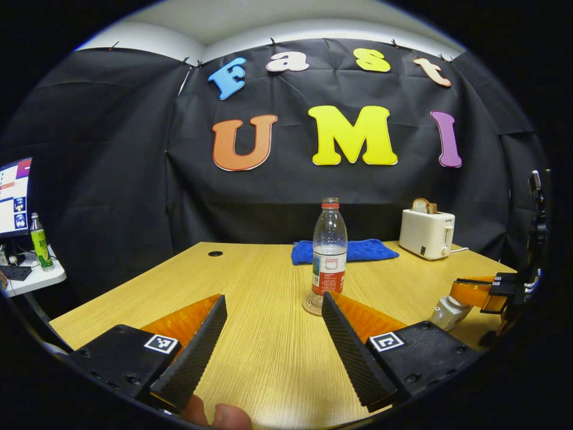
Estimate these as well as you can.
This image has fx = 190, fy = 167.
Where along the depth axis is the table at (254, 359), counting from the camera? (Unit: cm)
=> 16.8 cm
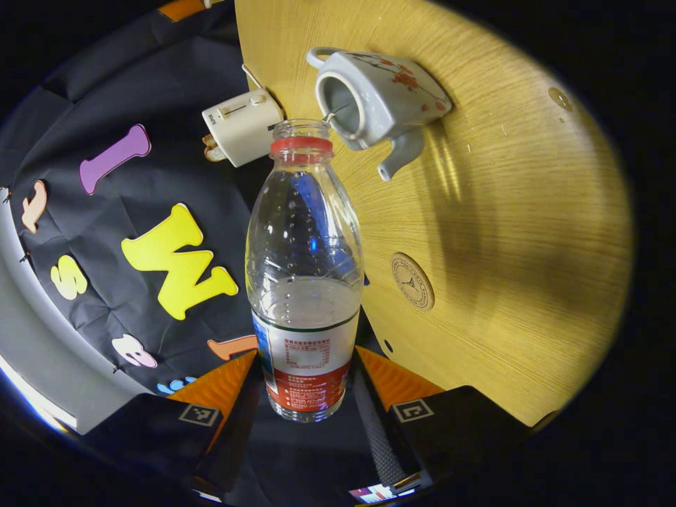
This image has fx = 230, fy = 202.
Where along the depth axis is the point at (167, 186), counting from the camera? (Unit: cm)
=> 48.5 cm
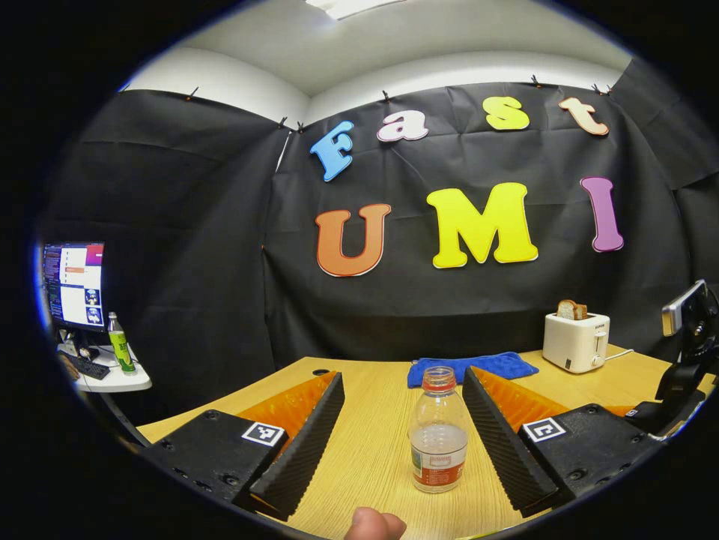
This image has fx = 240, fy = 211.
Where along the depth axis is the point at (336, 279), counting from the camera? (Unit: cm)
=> 79.7 cm
